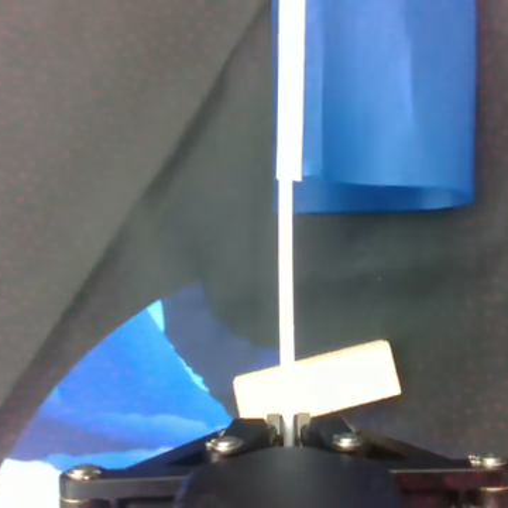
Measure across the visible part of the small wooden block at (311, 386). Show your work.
Physical size ≈ 7.5 cm
Endpoints: (237, 405), (393, 366)
Size in pixels = √((393 - 237)² + (405 - 366)²) = 161 px
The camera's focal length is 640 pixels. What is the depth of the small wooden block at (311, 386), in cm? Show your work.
Depth = focal length × physical size / size in pixels = 640 × 7.5 / 161 = 29.8 cm
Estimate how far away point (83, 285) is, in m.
0.30
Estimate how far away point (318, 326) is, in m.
0.31
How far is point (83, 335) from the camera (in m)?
0.30
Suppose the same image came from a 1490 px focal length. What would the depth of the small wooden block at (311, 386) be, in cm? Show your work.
Depth = focal length × physical size / size in pixels = 1490 × 7.5 / 161 = 69.4 cm
